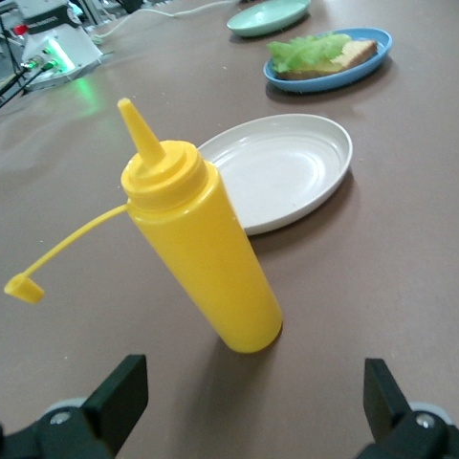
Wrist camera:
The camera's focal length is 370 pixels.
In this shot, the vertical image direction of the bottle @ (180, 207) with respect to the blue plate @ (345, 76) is down.
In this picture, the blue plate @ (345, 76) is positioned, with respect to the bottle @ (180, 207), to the right.
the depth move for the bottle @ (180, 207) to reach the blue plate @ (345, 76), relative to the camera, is farther
